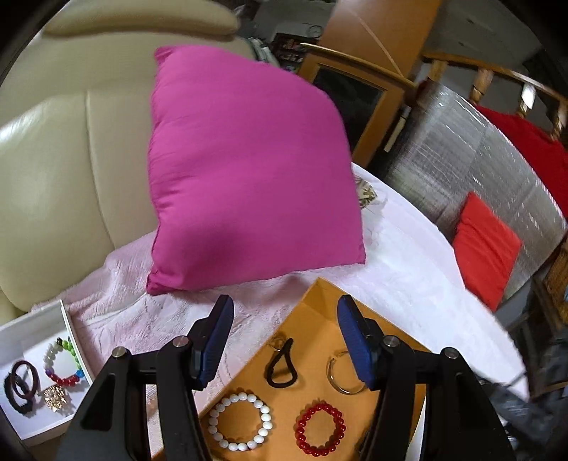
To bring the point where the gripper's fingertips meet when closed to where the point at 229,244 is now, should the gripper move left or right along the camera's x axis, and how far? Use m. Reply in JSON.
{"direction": "left", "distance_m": 0.057}

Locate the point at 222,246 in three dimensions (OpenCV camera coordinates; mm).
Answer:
(-65, 3, 225)

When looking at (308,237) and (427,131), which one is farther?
(427,131)

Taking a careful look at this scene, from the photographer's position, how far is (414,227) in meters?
0.516

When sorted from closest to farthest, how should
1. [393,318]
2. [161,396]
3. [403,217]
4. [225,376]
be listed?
[161,396]
[225,376]
[393,318]
[403,217]

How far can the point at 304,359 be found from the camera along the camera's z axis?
0.230 meters

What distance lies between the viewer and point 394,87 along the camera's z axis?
20.75 inches

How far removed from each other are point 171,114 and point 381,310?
0.419 meters

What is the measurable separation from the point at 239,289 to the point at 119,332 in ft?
0.545

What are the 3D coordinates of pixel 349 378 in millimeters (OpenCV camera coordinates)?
(80, 166, 223)

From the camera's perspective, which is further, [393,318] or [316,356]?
[393,318]

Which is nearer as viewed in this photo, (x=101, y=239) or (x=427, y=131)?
(x=101, y=239)

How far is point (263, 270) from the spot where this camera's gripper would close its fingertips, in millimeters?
144

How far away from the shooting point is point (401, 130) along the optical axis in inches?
29.72

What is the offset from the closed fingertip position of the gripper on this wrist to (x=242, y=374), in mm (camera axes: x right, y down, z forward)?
(-43, 101, 63)

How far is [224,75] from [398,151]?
0.871 m

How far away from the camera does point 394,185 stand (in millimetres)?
898

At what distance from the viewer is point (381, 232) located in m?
0.499

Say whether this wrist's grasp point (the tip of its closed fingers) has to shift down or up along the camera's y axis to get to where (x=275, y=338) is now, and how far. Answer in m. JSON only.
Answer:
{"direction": "down", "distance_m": 0.076}

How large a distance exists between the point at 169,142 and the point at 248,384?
268 millimetres

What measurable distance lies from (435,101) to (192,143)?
96.3cm

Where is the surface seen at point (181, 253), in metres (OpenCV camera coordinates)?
(-0.109, 0.010, 0.215)

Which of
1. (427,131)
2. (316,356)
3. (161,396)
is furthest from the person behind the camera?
(427,131)

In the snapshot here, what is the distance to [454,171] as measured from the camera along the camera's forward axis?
696mm

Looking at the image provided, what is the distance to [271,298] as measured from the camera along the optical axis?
0.945ft

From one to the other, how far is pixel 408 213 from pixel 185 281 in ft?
1.882

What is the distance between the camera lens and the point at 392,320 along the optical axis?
325mm
